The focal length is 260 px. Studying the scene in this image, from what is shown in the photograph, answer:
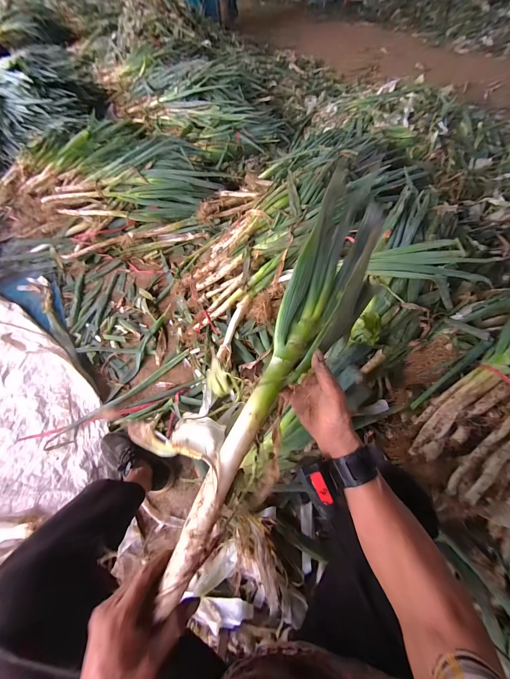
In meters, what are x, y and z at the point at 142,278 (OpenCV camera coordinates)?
(-0.539, -0.292, 1.243)

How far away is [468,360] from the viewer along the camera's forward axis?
0.732 meters

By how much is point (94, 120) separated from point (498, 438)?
2.736 m

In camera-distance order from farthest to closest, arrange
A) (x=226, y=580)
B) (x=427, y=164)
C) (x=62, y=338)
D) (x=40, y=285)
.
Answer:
(x=427, y=164) → (x=40, y=285) → (x=62, y=338) → (x=226, y=580)

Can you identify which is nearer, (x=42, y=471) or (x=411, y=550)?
(x=411, y=550)

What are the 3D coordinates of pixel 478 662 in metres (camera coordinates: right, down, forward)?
(0.189, 0.273, 0.219)

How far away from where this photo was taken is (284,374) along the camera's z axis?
13.10 inches

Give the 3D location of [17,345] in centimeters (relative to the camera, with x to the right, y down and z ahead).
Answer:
(-91.9, 2.3, 100.2)

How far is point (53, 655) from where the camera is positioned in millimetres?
302

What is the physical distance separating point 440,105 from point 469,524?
7.046 feet

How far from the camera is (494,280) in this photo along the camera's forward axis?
90.7cm

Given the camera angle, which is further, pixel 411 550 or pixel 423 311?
pixel 423 311

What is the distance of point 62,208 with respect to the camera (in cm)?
124.7

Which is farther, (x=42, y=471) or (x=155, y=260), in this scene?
(x=155, y=260)

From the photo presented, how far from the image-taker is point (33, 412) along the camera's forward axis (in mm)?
864

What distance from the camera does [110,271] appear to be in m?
1.285

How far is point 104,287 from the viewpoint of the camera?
3.990 ft

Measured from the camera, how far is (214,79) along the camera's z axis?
1.964 m

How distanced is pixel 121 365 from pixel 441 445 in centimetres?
102.7

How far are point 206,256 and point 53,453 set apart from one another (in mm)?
920

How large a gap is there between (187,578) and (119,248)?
139.5 centimetres

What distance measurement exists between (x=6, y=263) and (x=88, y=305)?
1.745 feet

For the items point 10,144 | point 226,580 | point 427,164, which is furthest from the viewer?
point 10,144
